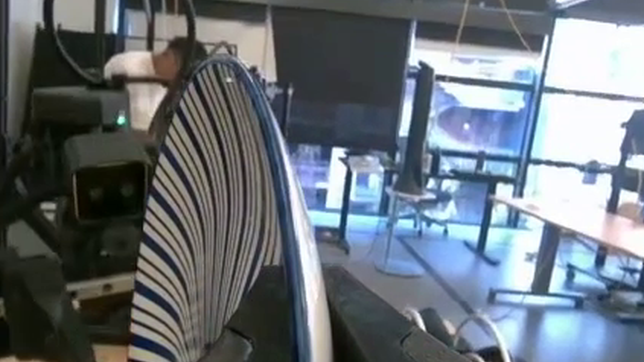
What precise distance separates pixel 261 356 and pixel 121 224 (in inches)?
9.75

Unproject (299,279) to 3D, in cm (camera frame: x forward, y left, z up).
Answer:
(7.5, 0.4, -1.5)

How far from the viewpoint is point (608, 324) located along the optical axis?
3.498 meters

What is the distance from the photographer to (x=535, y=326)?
3.338 metres

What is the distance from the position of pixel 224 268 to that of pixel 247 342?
0.086m

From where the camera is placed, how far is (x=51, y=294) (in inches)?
9.53

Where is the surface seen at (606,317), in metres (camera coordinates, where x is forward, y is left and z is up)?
(3.660, -2.017, -0.978)

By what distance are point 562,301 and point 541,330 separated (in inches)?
30.04

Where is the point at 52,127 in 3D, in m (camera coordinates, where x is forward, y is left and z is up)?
(0.312, 0.179, 0.036)

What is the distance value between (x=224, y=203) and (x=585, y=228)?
3413mm

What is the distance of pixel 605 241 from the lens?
9.334 feet

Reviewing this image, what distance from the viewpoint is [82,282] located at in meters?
0.277

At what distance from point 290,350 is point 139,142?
0.256 metres

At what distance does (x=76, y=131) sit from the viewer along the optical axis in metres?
0.314

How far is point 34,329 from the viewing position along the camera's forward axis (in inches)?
9.45

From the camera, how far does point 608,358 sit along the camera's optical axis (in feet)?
9.710

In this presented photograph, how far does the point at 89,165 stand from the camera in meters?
0.270
